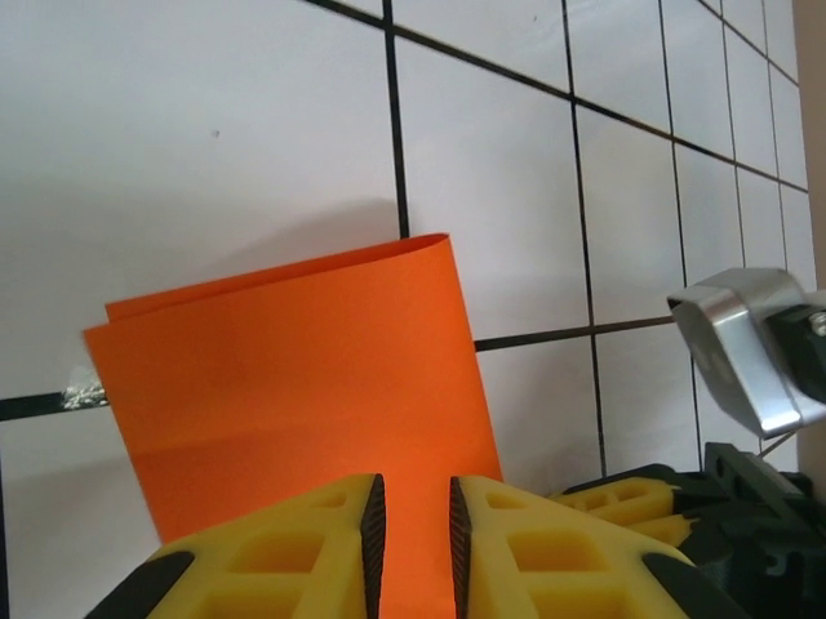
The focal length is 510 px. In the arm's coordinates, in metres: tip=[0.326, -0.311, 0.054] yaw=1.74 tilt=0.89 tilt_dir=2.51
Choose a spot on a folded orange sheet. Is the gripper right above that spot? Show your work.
Folded orange sheet: at (298, 374)
Going straight down, the gripper lands at: (302, 465)
Gap right in the picture ≈ -0.001 m
Gap up in the picture ≈ 0.022 m
Picture right, in the arm's axes = (cos(yaw), sin(yaw)) = (cos(1.74), sin(1.74)) = (-0.168, 0.986)
Picture up, in the arm's axes = (-sin(yaw), cos(yaw)) = (-0.986, -0.168)
Move = gap right × picture right + gap up × picture up = -0.001 × (-0.168, 0.986) + 0.022 × (-0.986, -0.168) = (-0.022, -0.005) m
Target = tip + move = (0.326, -0.311) + (-0.022, -0.005) = (0.304, -0.316) m
Distance to move = √((-0.022)² + (-0.005)²) = 0.023 m
Lined up (within 0.02 m)? 0.023 ≥ 0.02, so no
